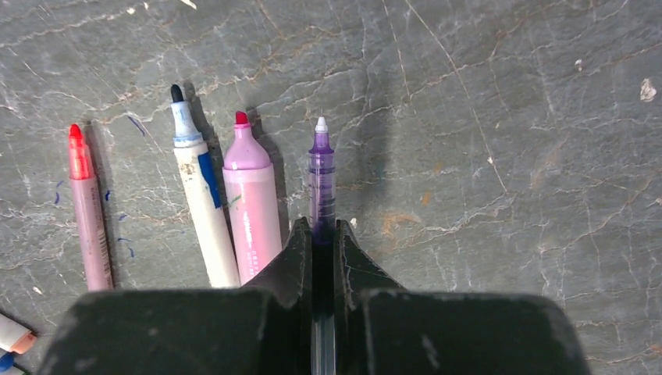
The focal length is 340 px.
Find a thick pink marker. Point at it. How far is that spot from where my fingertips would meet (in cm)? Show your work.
Where the fingertips would meet: at (325, 226), depth ≈ 15.0 cm
Thick pink marker: at (249, 180), depth ≈ 15.3 cm
Ahead = object depth - fingertip depth = 15.3 - 15.0 = 0.3 cm
Right of the fingertips ≈ -3.5 cm
Down from the fingertips ≈ -2.1 cm
Straight-line distance = √(ahead² + right² + down²) = √(0.3² + (-3.5)² + (-2.1)²) = 4.1 cm
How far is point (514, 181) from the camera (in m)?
0.164
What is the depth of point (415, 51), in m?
0.145
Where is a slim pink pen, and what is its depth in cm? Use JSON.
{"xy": [83, 176], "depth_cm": 16.2}
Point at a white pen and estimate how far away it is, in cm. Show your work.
Pixel: (191, 152)
Edge pixels: (185, 191), (216, 183)
Size in pixels = √((216 - 185)² + (191 - 183)²) = 32 px
Actual size ≈ 1.5 cm
Depth = focal length · actual size / size in pixels = 340 · 1.5 / 32 = 15.9 cm
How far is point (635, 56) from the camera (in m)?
0.143
